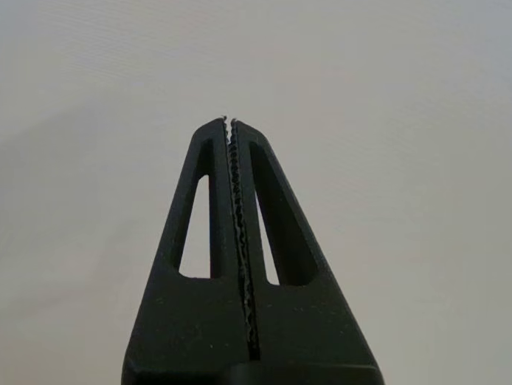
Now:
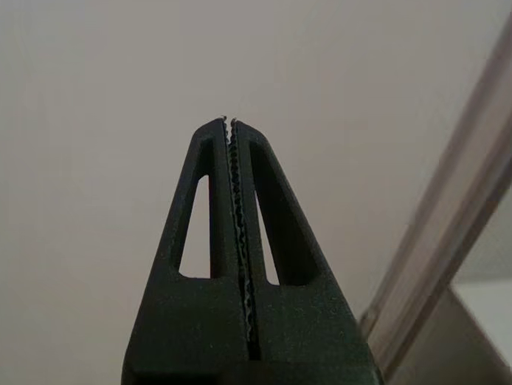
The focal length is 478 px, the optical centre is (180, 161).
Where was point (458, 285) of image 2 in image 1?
out of view
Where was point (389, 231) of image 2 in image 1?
out of view
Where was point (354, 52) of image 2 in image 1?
out of view
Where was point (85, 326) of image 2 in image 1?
out of view
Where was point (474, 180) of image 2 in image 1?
out of view
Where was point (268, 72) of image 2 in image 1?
out of view
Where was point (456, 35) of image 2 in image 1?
out of view
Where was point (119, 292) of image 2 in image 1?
out of view
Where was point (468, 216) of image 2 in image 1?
out of view
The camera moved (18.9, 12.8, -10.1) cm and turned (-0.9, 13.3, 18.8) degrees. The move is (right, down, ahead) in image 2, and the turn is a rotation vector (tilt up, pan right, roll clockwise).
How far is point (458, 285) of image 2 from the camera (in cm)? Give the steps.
Same point in image 1: out of view, so can't triangulate
Estimated depth ≈ 61.3 cm
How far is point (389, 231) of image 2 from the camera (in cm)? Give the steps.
Same point in image 1: out of view, so can't triangulate
Estimated depth ≈ 56.0 cm
